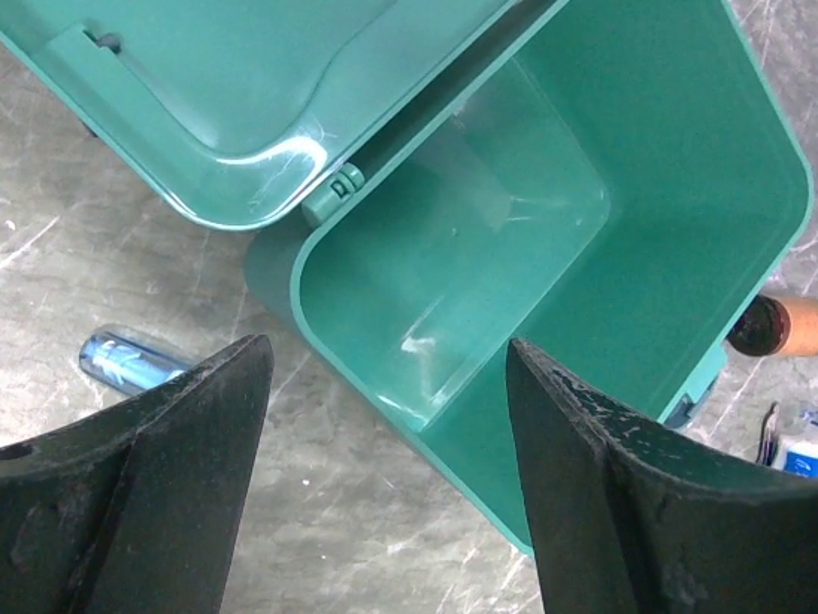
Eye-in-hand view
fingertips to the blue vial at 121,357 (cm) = 16.7
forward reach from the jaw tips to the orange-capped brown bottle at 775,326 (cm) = 15.3
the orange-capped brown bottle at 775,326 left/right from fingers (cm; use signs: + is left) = -24.8
